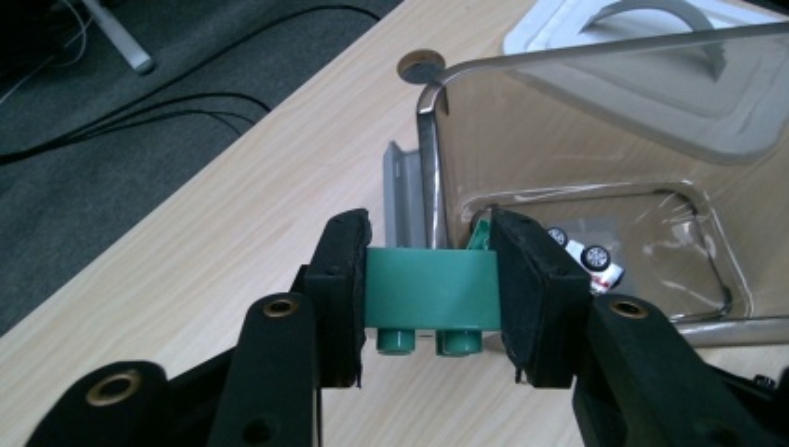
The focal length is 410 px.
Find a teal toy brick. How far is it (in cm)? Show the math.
Location: (430, 289)
Opposite edges: (432, 328), (434, 250)
Size in pixels = sqrt((434 - 432)^2 + (328 - 250)^2) = 78 px
True size: about 1.8 cm
Depth = focal length * true size / size in pixels = 410 * 1.8 / 78 = 9.5 cm
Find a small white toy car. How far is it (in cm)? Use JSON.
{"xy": [590, 254], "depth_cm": 25.7}
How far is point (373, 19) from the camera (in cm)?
139.4
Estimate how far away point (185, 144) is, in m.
1.256
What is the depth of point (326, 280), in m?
0.076
